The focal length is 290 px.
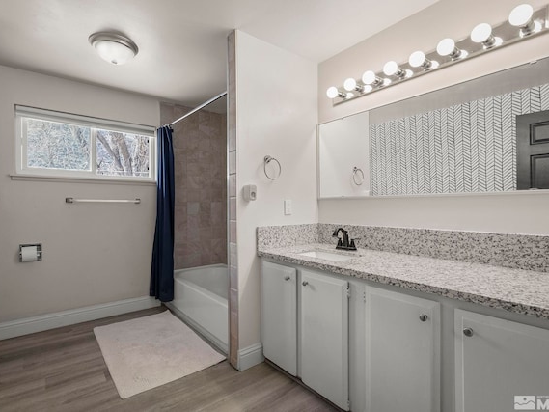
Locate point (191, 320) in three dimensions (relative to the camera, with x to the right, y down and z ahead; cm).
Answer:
(-79, 109, 270)

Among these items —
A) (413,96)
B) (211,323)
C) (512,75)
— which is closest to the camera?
(512,75)

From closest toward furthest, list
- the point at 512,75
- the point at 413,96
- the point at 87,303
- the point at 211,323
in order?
the point at 512,75 < the point at 413,96 < the point at 211,323 < the point at 87,303

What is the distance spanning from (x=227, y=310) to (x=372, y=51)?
7.11 ft

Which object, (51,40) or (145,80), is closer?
(51,40)

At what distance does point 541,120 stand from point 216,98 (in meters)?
2.02

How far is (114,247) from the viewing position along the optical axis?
2.96m

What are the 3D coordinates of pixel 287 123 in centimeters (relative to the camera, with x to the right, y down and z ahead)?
(9, -64, 225)

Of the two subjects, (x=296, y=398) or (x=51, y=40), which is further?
(x=51, y=40)

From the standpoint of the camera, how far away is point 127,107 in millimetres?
3028

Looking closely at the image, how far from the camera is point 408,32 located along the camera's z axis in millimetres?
1898

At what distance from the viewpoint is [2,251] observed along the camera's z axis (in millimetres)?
2391

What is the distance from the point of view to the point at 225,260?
3.73 m

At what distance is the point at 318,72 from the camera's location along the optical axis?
97.5 inches

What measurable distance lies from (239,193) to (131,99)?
1995 mm

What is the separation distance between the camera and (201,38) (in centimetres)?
208

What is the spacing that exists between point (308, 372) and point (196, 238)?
2.24m

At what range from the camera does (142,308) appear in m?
3.10

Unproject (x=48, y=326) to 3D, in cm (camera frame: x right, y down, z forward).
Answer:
(-209, 112, 258)

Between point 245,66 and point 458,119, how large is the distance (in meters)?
1.39

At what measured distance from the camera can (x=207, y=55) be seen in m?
2.33

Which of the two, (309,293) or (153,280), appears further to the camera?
(153,280)

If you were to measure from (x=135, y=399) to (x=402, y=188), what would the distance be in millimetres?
2108
